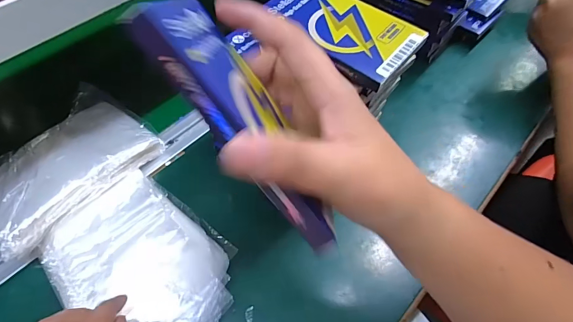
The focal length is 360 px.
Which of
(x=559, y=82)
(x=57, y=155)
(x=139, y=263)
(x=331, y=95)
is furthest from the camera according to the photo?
(x=559, y=82)

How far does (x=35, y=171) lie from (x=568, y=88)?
0.588 m

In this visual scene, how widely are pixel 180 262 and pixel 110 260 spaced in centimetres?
6.4

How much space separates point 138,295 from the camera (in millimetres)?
323

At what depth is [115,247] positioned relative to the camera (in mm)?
341

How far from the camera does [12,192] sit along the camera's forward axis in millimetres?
352

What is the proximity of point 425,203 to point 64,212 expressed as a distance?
336 mm

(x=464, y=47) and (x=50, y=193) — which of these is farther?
(x=464, y=47)

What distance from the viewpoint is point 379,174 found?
172 mm

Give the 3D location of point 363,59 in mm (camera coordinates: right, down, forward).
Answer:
(62, -83, 296)

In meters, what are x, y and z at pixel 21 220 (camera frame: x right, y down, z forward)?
(-0.252, 0.056, 0.333)

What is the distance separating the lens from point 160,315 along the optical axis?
1.040 ft

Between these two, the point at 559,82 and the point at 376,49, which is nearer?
the point at 376,49

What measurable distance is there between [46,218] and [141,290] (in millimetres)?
119

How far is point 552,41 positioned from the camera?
43.1 cm

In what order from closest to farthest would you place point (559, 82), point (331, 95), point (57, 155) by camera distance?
point (331, 95)
point (57, 155)
point (559, 82)

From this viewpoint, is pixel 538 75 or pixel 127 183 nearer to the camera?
pixel 127 183

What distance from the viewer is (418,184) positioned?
0.613ft

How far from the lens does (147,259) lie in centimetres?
34.2

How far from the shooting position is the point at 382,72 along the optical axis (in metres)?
0.289

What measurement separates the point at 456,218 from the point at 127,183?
32.4 cm

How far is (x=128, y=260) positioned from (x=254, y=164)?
253 millimetres

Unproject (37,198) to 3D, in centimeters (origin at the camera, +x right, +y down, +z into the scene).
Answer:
(-24.9, 3.7, 34.9)
